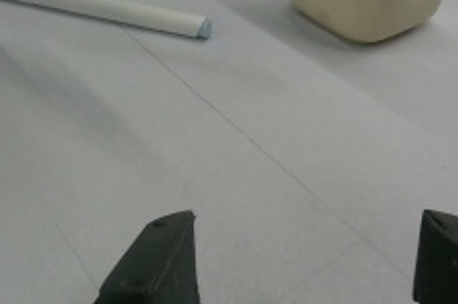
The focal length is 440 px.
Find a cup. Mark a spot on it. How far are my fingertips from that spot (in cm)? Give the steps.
Where the fingertips would meet: pixel (302, 244), depth ≈ 11.2 cm
Cup: pixel (366, 9), depth ≈ 24.2 cm
Forward = object depth - fingertip depth = 24.2 - 11.2 = 13.0 cm
Right of the fingertips ≈ 4.6 cm
Down from the fingertips ≈ -12.3 cm
Distance = sqrt(forward^2 + right^2 + down^2) = sqrt(13.0^2 + 4.6^2 + (-12.3)^2) = 18.5 cm
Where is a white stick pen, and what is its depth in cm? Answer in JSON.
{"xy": [101, 9], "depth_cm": 26.6}
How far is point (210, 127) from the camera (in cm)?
21.2
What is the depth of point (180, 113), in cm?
21.8
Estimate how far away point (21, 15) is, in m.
0.27
